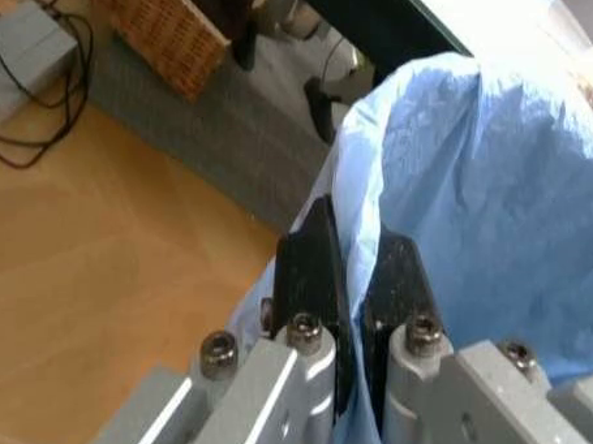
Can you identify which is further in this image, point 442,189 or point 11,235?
point 11,235

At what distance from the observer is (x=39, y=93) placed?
3.059ft

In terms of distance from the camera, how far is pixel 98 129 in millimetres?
992

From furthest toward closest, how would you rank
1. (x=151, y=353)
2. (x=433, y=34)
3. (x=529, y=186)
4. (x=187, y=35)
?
(x=187, y=35) > (x=151, y=353) > (x=433, y=34) > (x=529, y=186)

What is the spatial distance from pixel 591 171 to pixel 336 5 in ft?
0.515

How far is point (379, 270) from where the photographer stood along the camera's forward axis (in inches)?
4.26

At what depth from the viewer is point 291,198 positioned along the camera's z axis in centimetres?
112.8

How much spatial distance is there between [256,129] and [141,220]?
0.369 m

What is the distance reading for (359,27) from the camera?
0.878 ft

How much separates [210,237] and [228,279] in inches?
3.62

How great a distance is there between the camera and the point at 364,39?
0.898 feet

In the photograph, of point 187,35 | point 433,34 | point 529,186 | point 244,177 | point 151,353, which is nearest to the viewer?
point 529,186

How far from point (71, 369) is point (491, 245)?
0.760 meters

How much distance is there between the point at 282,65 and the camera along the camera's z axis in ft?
4.526

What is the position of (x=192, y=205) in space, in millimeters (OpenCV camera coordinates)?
(-262, -33, 1058)

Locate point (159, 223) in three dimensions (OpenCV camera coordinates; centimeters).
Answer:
(-31.8, 0.1, 98.0)

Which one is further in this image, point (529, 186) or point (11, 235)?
point (11, 235)

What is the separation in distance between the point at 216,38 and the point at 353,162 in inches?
35.64

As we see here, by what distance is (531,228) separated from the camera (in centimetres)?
18.8

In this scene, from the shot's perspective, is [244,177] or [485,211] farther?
[244,177]

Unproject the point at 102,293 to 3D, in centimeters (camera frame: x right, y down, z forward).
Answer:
(-38.4, 10.6, 83.4)

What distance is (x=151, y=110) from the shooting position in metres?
1.012

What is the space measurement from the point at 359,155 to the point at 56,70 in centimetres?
104.5
